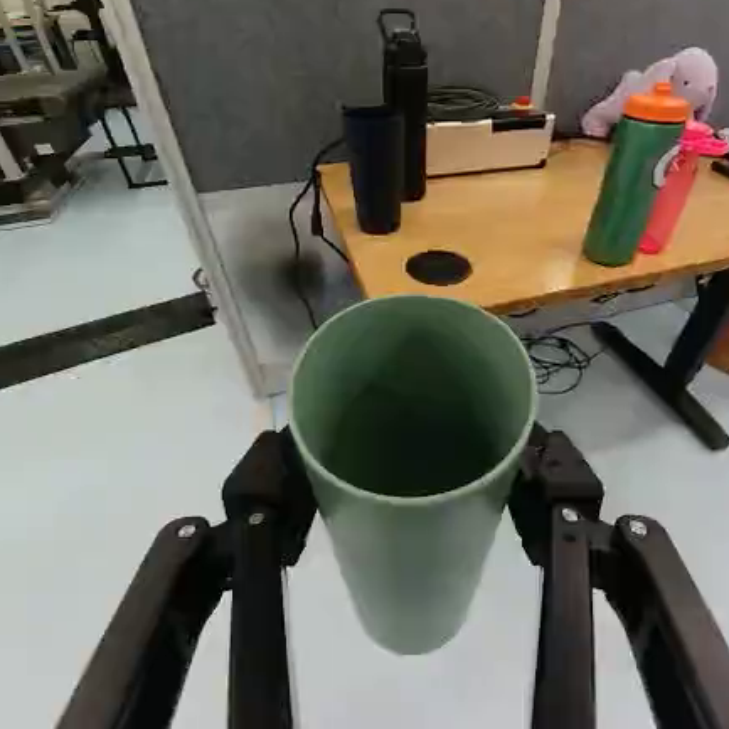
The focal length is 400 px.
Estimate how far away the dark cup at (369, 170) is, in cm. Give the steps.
True size ≈ 7.6 cm
Edges: (351, 170), (403, 170)
Size in the image = 403 - 351 = 52 px
Distance from the camera = focal length · true size / size in the image = 400 · 7.6 / 52 = 58.5 cm
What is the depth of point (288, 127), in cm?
88.4
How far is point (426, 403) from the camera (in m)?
0.180
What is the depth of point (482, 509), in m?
0.111
